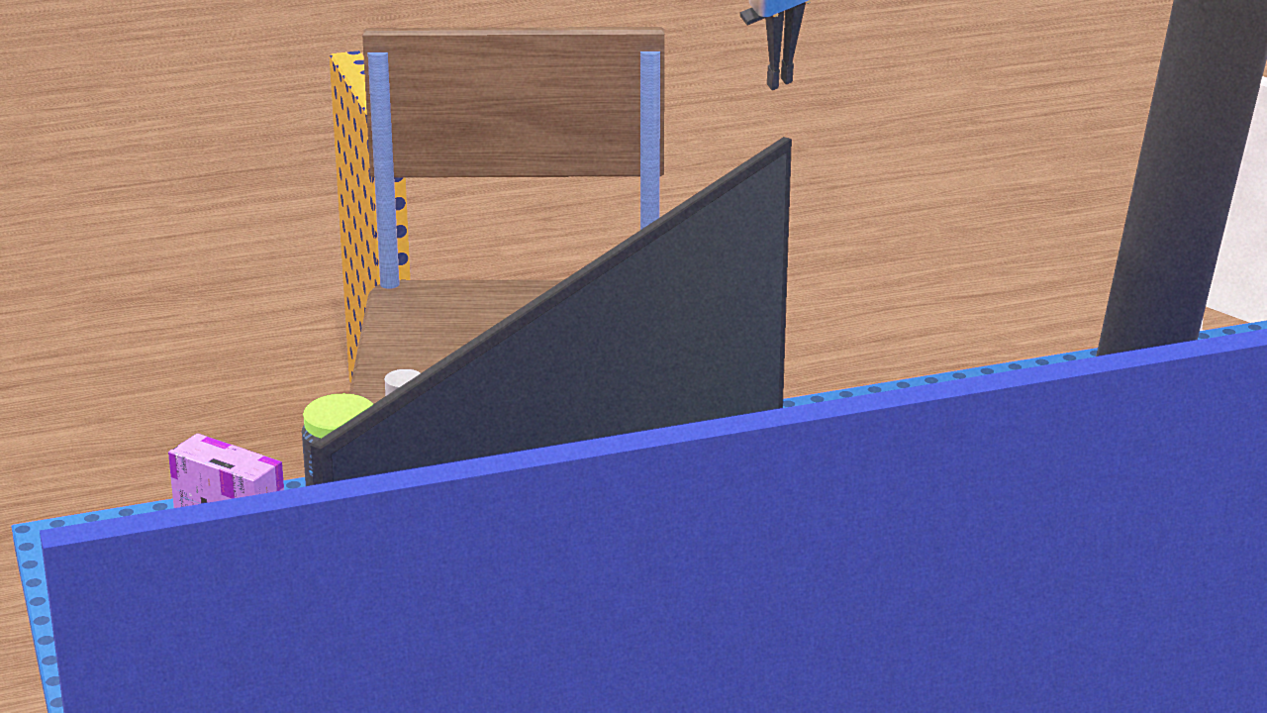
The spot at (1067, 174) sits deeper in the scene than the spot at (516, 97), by 1.64 m.
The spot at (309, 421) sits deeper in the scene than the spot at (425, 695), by 0.76 m.
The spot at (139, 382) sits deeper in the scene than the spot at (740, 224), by 2.40 m.
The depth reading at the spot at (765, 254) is 1.90 m.
